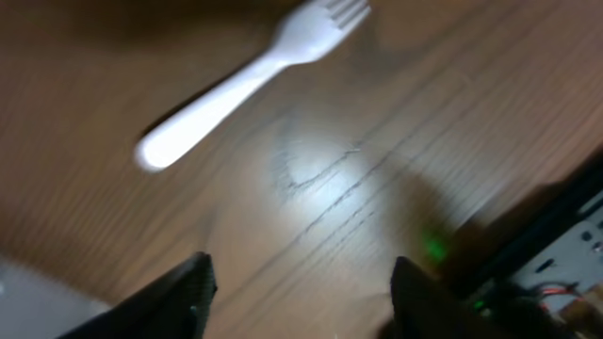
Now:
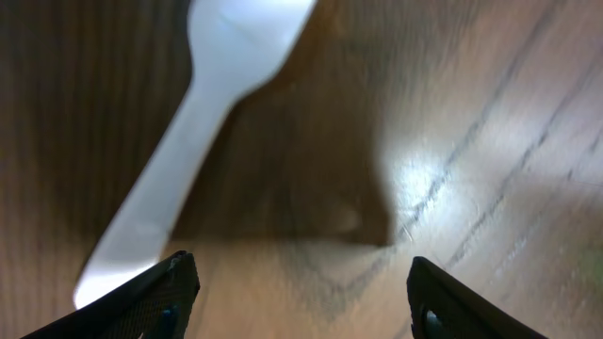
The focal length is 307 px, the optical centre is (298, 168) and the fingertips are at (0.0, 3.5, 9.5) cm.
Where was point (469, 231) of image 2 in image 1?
[368, 171]
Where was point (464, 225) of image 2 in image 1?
[366, 167]
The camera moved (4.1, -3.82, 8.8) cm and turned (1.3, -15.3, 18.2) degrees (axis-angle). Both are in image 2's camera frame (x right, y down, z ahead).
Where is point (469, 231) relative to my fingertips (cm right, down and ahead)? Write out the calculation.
In image 1: (368, 171)
Lens distortion: small
With the camera's turn undone = (368, 171) rotated by (-1.3, 15.3, -18.2) degrees = (459, 140)
Shift in y = 140 − 231 = -91 px
Pixels from centre = 140 − 168 = -28 px
Depth = (focal length × move down − pixels from centre × move ahead) ÷ shift = (307 × (-3.82) − (-28) × 8.8) ÷ (-91) = (-1172.74 − (-246.4)) ÷ (-91) = -926.34 ÷ (-91) = 10.2 cm
Right of the camera = (x − centre x) × depth ÷ focal length = (469 − 298) × 10.2 ÷ 307 = 5.7 cm
Down from the camera = (y − centre y) × depth ÷ focal length = (231 − 168) × 10.2 ÷ 307 = 2.1 cm
From the fingertips = (right, down, depth) − fingertips = (5.7, 2.1, 10.2) − (0.0, 3.5, 9.5) = (5.7, -1.4, 0.7) cm
Between the fingers? no
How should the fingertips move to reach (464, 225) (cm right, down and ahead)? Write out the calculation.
In image 1: (366, 167)
Lens distortion: small
With the camera's turn undone = (366, 167) rotated by (-1.3, 15.3, -18.2) degrees = (455, 137)
Shift in y = 137 − 225 = -88 px
Pixels from centre = 137 − 168 = -31 px
Depth = (focal length × move down − pixels from centre × move ahead) ÷ shift = (307 × (-3.82) − (-31) × 8.8) ÷ (-88) = (-1172.74 − (-272.8)) ÷ (-88) = -899.94 ÷ (-88) = 10.2 cm
Right of the camera = (x − centre x) × depth ÷ focal length = (464 − 298) × 10.2 ÷ 307 = 5.5 cm
Down from the camera = (y − centre y) × depth ÷ focal length = (225 − 168) × 10.2 ÷ 307 = 1.9 cm
From the fingertips = (right, down, depth) − fingertips = (5.5, 1.9, 10.2) − (0.0, 3.5, 9.5) = (5.5, -1.6, 0.7) cm
Between the fingers? no
